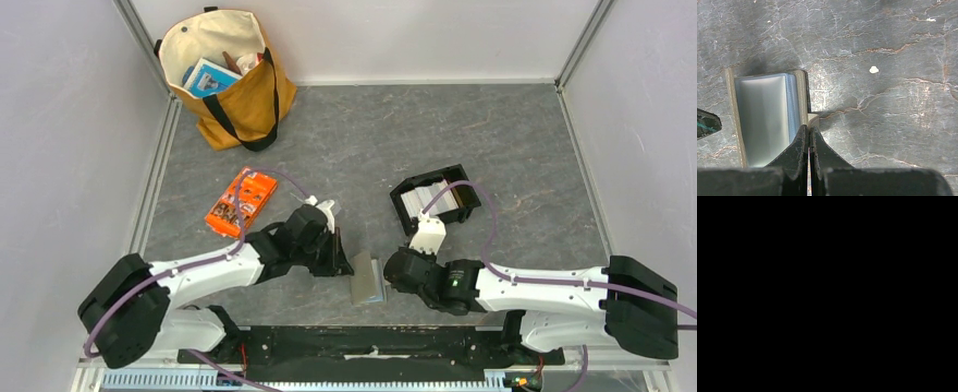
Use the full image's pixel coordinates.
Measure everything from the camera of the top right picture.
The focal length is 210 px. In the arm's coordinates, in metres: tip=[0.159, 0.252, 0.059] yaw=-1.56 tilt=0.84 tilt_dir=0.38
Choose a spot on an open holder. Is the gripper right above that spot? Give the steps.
Open holder: at (740, 138)
Where the gripper would land: (828, 120)
Gap right in the image ~ -0.093 m
Gap up in the image ~ -0.023 m
Image right, in the arm's axes = (cos(yaw), sin(yaw)) = (cos(-1.56), sin(-1.56)) = (0.011, -1.000)
Image up, in the arm's axes = (-sin(yaw), cos(yaw)) = (1.000, 0.011)
Move = gap right * image right + gap up * image up = -0.093 * (0.011, -1.000) + (-0.023) * (1.000, 0.011) = (-0.024, 0.093) m
Goal = tip + move = (0.159, 0.252) + (-0.024, 0.093) = (0.135, 0.345) m
Distance to move = sqrt((-0.024)**2 + 0.093**2) = 0.096 m
Lined up (within 0.02 m)? 0.096 >= 0.02, so no
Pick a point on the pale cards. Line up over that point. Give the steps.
Pale cards: at (763, 112)
Where the gripper would land: (828, 120)
Gap right in the image ~ -0.062 m
Gap up in the image ~ 0.007 m
Image right, in the arm's axes = (cos(yaw), sin(yaw)) = (cos(-1.56), sin(-1.56)) = (0.011, -1.000)
Image up, in the arm's axes = (-sin(yaw), cos(yaw)) = (1.000, 0.011)
Move = gap right * image right + gap up * image up = -0.062 * (0.011, -1.000) + 0.007 * (1.000, 0.011) = (0.006, 0.062) m
Goal = tip + move = (0.159, 0.252) + (0.006, 0.062) = (0.165, 0.314) m
Distance to move = sqrt(0.006**2 + 0.062**2) = 0.062 m
Already lined up (within 0.02 m)? 0.062 >= 0.02, so no
